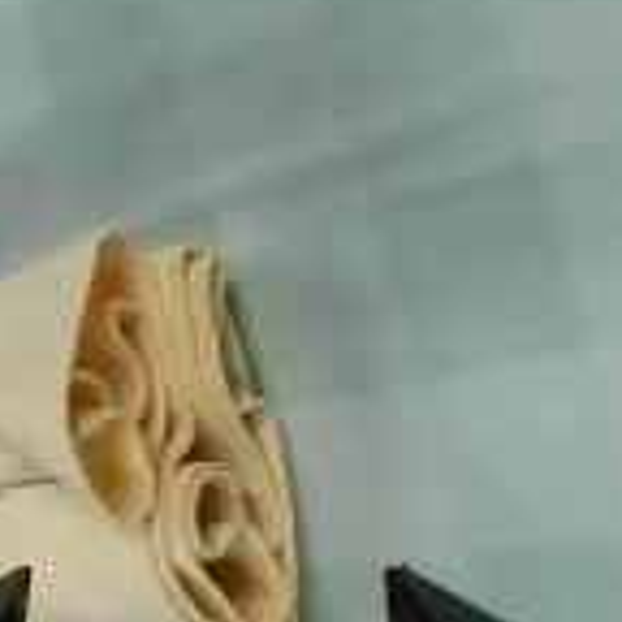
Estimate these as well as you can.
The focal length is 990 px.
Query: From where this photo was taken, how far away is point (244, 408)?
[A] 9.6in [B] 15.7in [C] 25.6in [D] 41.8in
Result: [A] 9.6in
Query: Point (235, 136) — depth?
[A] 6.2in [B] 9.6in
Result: [B] 9.6in
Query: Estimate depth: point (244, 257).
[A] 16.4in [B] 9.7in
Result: [B] 9.7in
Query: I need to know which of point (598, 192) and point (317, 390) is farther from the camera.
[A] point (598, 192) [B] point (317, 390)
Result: [B] point (317, 390)
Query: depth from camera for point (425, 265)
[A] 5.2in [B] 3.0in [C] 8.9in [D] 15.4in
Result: [C] 8.9in
